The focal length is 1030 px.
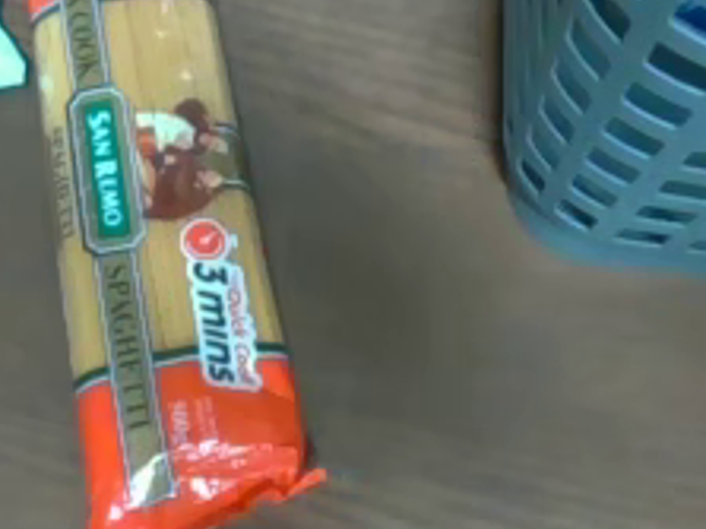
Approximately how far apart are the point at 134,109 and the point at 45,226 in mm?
65

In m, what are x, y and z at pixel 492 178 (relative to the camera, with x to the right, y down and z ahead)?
(0.064, -0.040, 0.490)

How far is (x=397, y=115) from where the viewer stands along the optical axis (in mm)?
497

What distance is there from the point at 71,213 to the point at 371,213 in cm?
13.5

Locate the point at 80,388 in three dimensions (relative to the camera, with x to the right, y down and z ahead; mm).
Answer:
(-107, 48, 396)

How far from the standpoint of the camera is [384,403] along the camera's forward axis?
0.44 m

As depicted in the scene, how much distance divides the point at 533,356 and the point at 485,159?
98mm

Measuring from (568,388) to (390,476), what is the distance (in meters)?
0.09

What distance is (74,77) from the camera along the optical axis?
0.45m

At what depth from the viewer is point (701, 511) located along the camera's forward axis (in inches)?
17.26

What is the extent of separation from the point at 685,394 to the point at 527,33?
0.17m

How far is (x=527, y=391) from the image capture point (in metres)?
0.45

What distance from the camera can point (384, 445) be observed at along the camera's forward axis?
428 mm

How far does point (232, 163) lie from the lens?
1.445ft

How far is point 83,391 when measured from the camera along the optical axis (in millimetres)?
396

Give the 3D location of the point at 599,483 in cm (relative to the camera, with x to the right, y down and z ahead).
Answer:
(10.2, 9.1, 43.6)

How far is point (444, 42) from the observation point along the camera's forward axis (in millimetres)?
519
